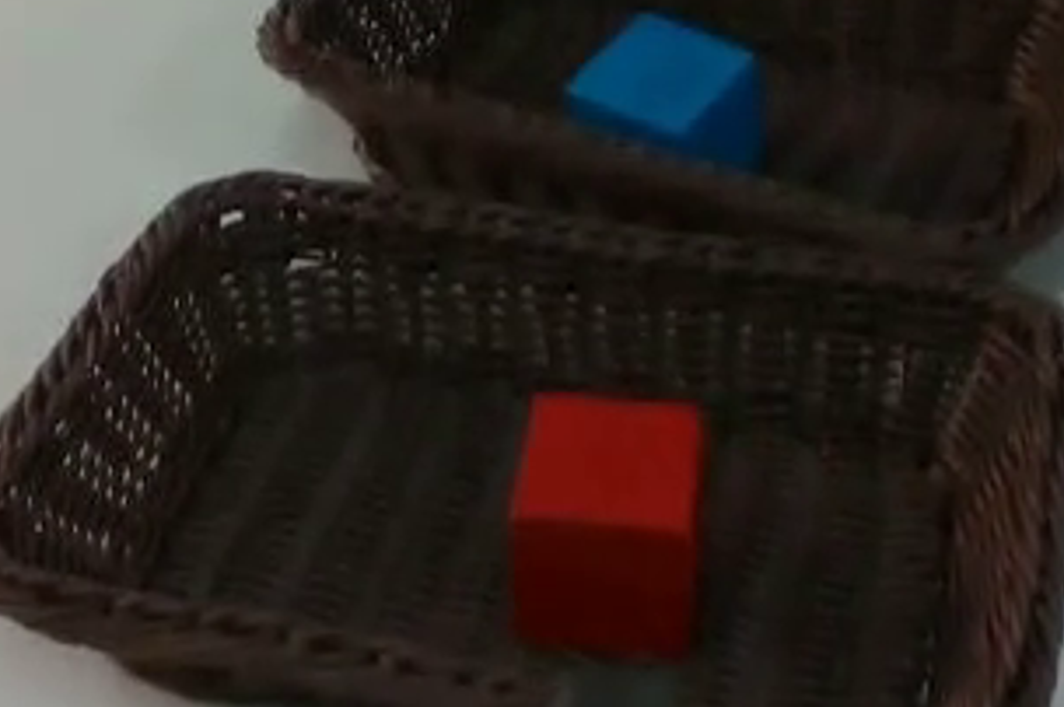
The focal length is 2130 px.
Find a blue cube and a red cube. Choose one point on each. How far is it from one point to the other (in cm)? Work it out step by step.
Blue cube: at (666, 82), depth: about 71.9 cm
Red cube: at (603, 519), depth: about 56.1 cm
Difference across the image: about 12.8 cm
Depth difference = 71.9 - 56.1 = 15.8 cm
Distance = sqrt(difference across the image^2 + depth difference^2) = sqrt(12.8^2 + 15.8^2) = 20.3 cm
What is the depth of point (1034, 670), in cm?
51.5
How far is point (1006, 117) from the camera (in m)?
0.782
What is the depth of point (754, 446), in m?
0.650
